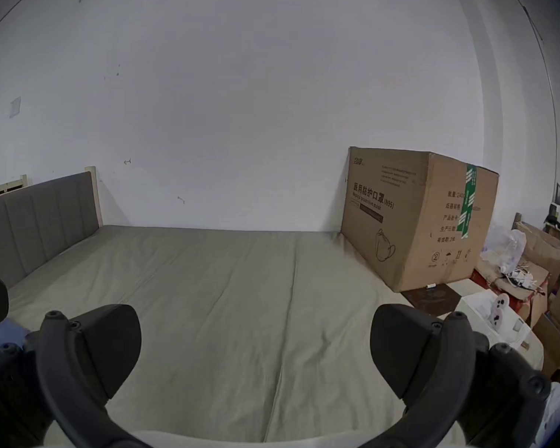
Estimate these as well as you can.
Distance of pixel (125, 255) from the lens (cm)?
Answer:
About 74.0 cm.
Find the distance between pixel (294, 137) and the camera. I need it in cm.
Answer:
Close to 102.9 cm.
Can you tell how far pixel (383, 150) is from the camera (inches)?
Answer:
31.0 in from the camera.
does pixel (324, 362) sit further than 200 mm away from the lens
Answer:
Yes.
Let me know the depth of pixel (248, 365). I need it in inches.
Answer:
Somewhere near 15.8 in.
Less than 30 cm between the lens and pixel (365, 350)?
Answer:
No.
